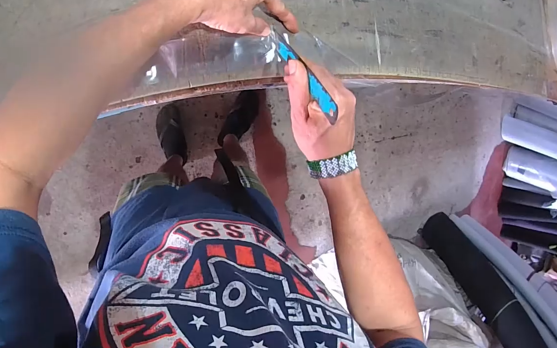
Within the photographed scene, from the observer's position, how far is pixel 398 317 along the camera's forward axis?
0.313 m

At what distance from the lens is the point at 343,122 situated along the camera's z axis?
1.038ft

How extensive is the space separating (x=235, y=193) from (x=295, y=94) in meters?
0.261

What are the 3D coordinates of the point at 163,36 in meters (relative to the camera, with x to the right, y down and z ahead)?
(-0.096, -0.125, 0.235)

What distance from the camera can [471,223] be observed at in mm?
1731

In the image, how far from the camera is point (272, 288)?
256mm

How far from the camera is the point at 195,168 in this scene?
1228 millimetres

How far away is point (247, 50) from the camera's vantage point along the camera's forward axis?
368 mm

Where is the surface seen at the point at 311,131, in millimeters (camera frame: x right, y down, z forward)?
(35, -46, 318)

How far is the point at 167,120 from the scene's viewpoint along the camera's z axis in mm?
1129

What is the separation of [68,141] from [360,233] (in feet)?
0.993

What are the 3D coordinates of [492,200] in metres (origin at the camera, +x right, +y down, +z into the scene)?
(1.656, 0.130, 1.894)

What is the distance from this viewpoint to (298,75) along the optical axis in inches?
12.52

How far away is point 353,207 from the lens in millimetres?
333

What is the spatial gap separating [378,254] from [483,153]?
1.982 metres

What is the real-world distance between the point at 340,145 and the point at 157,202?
0.304m
